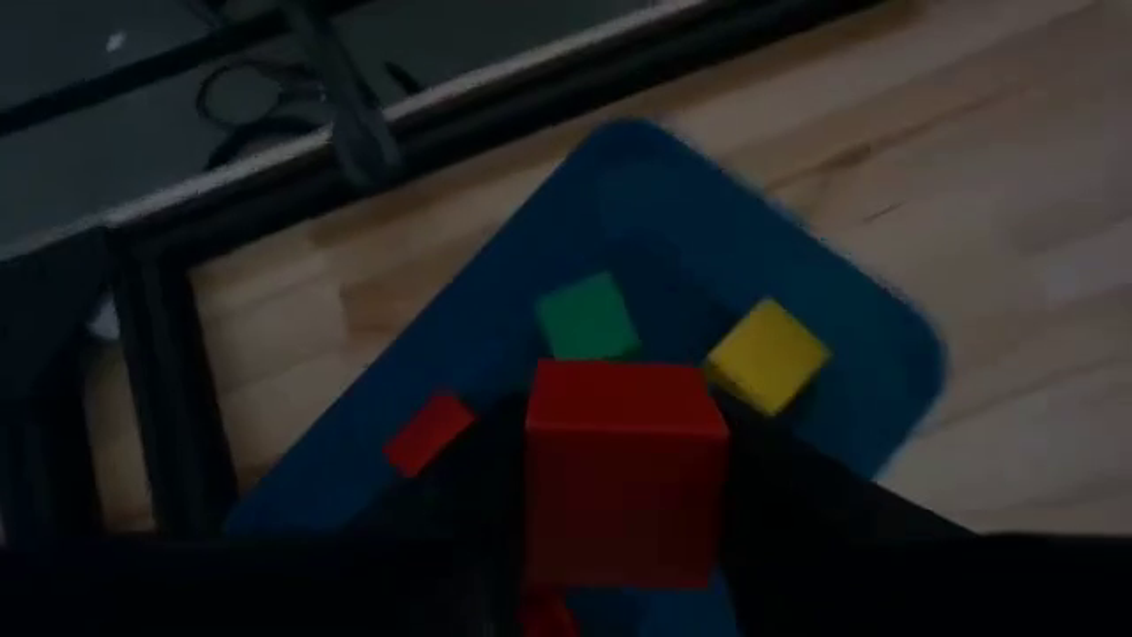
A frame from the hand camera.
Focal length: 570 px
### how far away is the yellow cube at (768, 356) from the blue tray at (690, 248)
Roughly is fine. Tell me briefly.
Estimated: 0.05 meters.

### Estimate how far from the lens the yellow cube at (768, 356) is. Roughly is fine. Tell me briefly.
About 0.17 meters from the camera.

